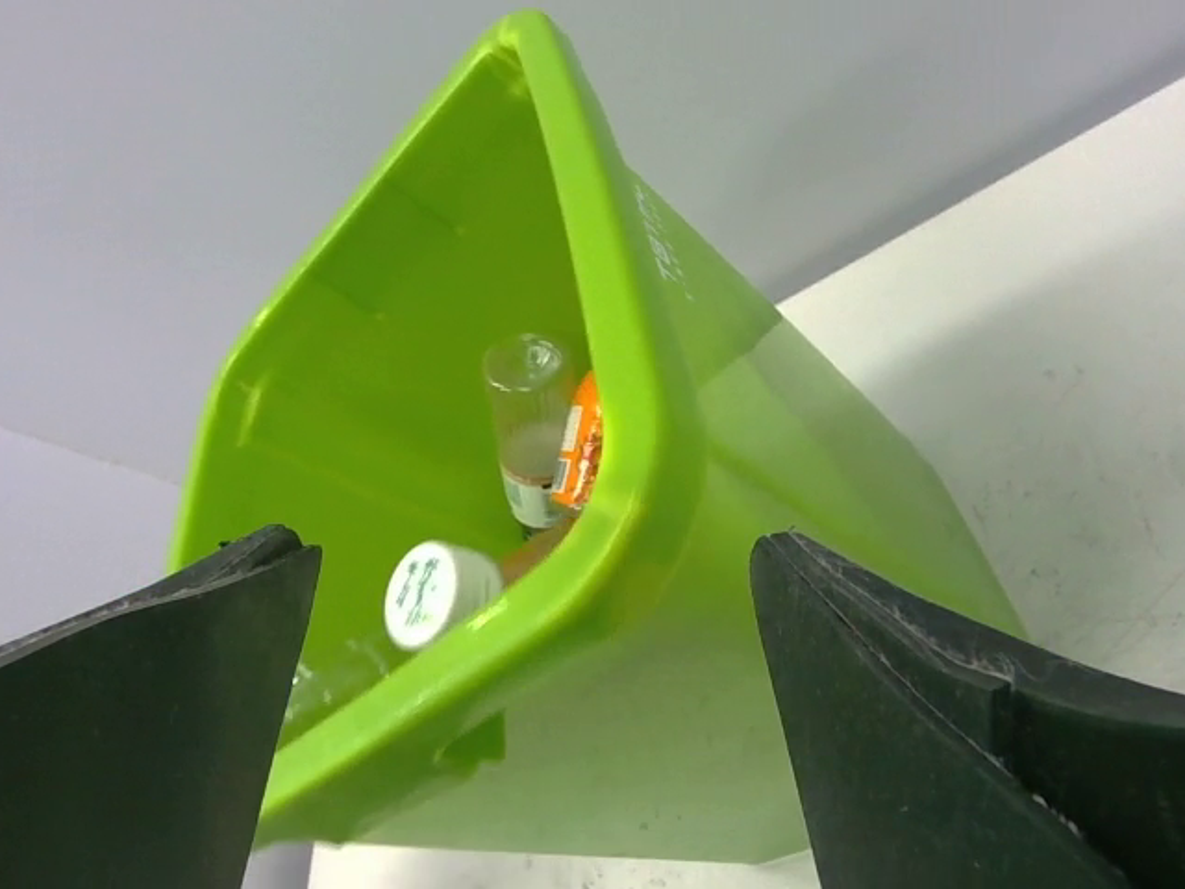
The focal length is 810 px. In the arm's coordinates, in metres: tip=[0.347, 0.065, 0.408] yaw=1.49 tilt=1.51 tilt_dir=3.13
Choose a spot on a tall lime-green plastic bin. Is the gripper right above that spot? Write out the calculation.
Tall lime-green plastic bin: pixel (571, 732)
Spot straight below the gripper: (1157, 817)
Offset right in the picture: about -0.086 m
Offset up in the picture: about 0.001 m
Picture right, in the arm's axes = (cos(yaw), sin(yaw)) = (cos(1.49), sin(1.49)) = (0.081, 0.997)
Picture up, in the arm's axes = (-sin(yaw), cos(yaw)) = (-0.997, 0.081)
Move = offset right * picture right + offset up * picture up = -0.086 * (0.081, 0.997) + 0.001 * (-0.997, 0.081) = (-0.008, -0.086) m
Goal = tip + move = (0.347, 0.065) + (-0.008, -0.086) = (0.339, -0.021) m
Distance to move = sqrt((-0.008)^2 + (-0.086)^2) = 0.086 m
Lined up (within 0.02 m)? 0.086 >= 0.02, so no
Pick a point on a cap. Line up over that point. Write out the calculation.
Cap: pixel (445, 582)
Spot straight below the gripper: (1157, 817)
Offset right in the picture: about -0.064 m
Offset up in the picture: about 0.023 m
Picture right, in the arm's axes = (cos(yaw), sin(yaw)) = (cos(1.49), sin(1.49)) = (0.081, 0.997)
Picture up, in the arm's axes = (-sin(yaw), cos(yaw)) = (-0.997, 0.081)
Move = offset right * picture right + offset up * picture up = -0.064 * (0.081, 0.997) + 0.023 * (-0.997, 0.081) = (-0.028, -0.062) m
Goal = tip + move = (0.347, 0.065) + (-0.028, -0.062) = (0.319, 0.003) m
Distance to move = sqrt((-0.028)^2 + (-0.062)^2) = 0.068 m
Lined up already (within 0.02 m)? 0.068 >= 0.02, so no
